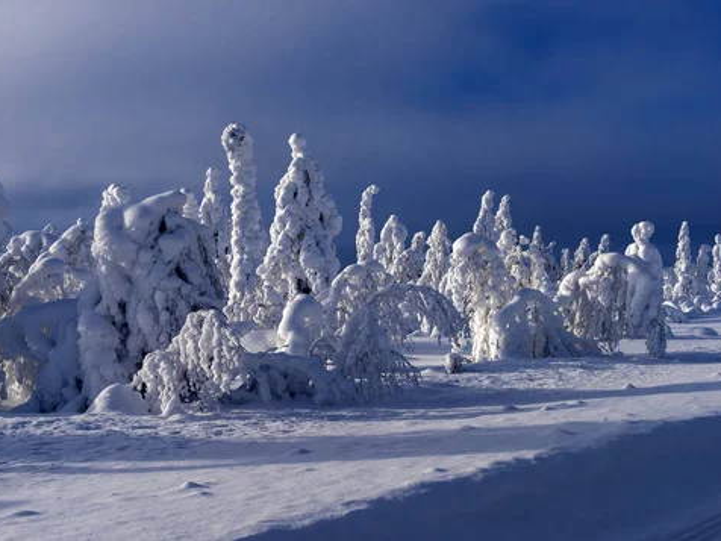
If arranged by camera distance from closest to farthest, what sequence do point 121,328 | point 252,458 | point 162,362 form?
point 252,458
point 162,362
point 121,328

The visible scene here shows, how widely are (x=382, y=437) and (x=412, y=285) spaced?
489 centimetres

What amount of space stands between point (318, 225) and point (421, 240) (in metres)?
42.6

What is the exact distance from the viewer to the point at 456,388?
47.5ft

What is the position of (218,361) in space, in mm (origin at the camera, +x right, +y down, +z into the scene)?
(-2255, 1447, 11211)

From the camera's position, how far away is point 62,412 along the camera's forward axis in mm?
12446

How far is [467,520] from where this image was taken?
20.8 feet

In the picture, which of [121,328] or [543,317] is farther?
[543,317]

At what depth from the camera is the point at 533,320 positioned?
20594 mm

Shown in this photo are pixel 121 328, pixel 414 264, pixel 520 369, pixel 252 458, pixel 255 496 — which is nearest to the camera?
pixel 255 496

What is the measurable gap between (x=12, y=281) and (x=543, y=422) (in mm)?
14945

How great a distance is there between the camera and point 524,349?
20.3m

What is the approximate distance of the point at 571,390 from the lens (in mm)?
14113

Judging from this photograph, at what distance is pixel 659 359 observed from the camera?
64.0 ft

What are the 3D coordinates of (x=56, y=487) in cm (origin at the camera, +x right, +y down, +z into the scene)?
(-322, 230, 739)

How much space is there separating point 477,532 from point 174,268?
9.01 metres

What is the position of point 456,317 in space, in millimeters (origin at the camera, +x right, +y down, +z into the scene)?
(1885, 924, 14084)

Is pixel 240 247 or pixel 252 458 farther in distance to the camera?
pixel 240 247

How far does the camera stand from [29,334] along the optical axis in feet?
47.8

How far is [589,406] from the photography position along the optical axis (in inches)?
460

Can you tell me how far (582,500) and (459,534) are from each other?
1.82 meters

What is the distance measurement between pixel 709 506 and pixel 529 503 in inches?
84.3

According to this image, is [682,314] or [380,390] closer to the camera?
[380,390]
